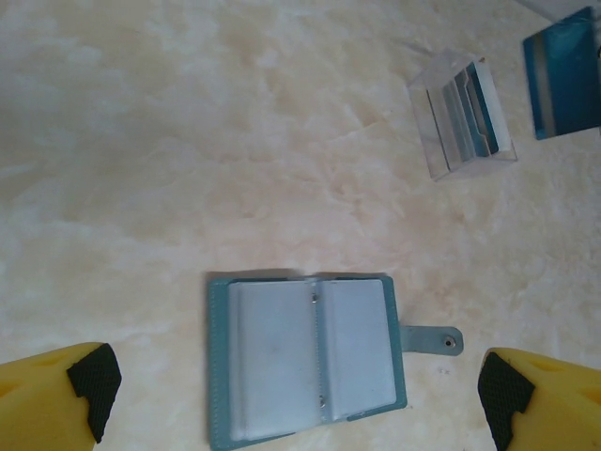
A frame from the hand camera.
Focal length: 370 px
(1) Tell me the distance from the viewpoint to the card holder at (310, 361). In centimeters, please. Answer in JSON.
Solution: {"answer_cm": 25.0}
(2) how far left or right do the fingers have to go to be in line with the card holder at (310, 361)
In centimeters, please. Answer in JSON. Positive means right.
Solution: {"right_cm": 0.9}
